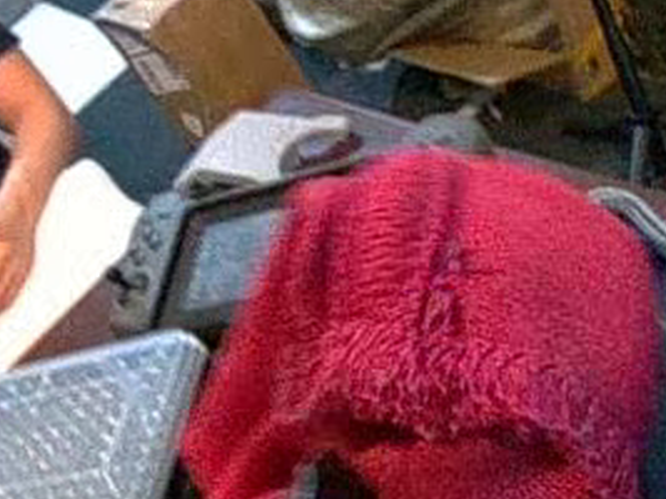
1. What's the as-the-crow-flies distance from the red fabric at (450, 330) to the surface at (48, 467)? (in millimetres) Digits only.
339
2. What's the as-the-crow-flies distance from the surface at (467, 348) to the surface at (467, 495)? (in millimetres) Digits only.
12
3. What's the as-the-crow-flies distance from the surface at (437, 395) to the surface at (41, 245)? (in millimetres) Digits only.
1024
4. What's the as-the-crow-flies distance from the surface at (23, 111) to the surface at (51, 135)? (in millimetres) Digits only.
53
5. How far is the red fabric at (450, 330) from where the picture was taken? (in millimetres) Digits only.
81
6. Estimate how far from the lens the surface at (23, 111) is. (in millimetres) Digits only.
1172
